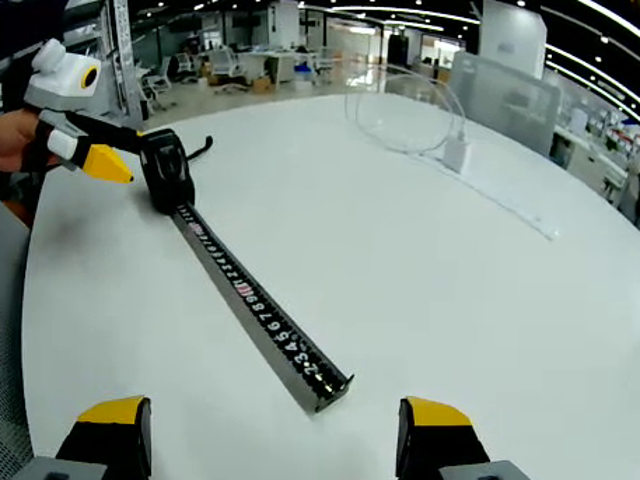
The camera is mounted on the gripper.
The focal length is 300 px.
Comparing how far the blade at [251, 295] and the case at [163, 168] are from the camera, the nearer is the blade.
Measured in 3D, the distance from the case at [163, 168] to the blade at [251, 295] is 18 centimeters.
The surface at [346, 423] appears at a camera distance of 15 centimeters.
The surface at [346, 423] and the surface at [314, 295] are 10 centimeters apart.
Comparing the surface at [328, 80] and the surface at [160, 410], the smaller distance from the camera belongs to the surface at [160, 410].
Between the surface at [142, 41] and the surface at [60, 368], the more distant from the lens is the surface at [142, 41].
